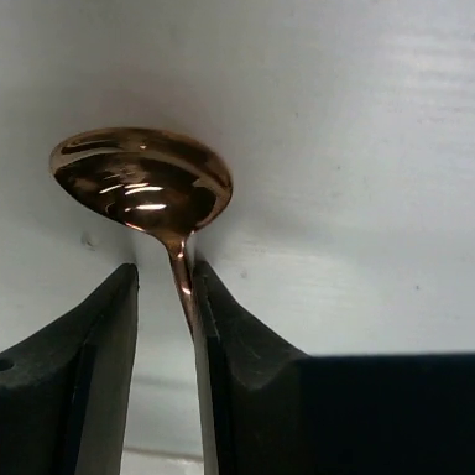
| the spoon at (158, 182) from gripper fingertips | 0.036 metres |
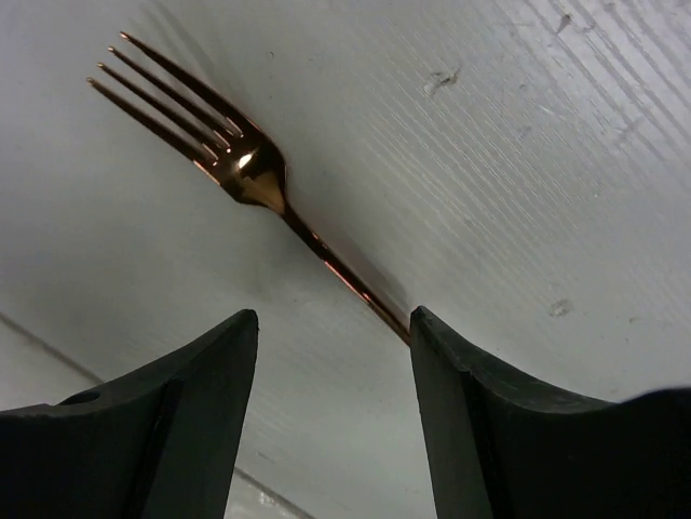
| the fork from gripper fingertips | 0.067 metres |
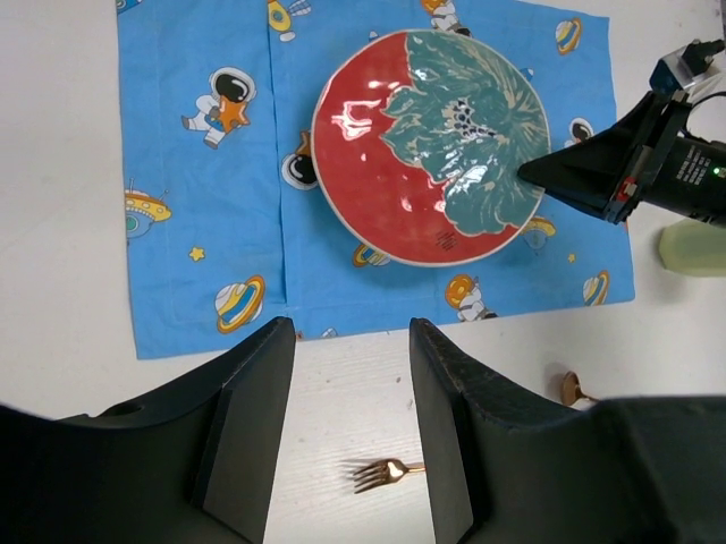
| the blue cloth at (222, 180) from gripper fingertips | 0.280 metres |
